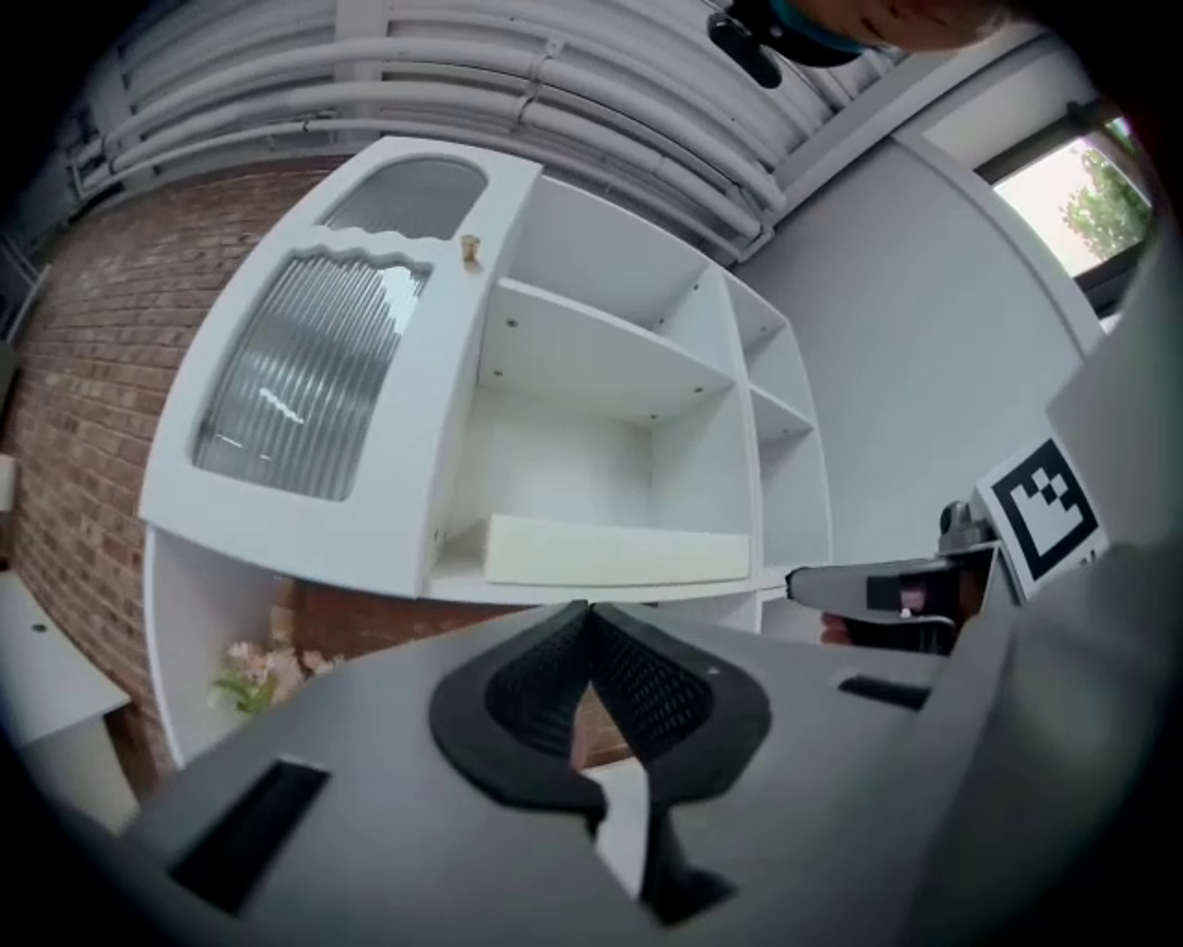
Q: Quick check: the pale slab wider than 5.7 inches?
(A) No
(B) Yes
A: A
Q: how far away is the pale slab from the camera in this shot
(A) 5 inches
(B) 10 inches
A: B
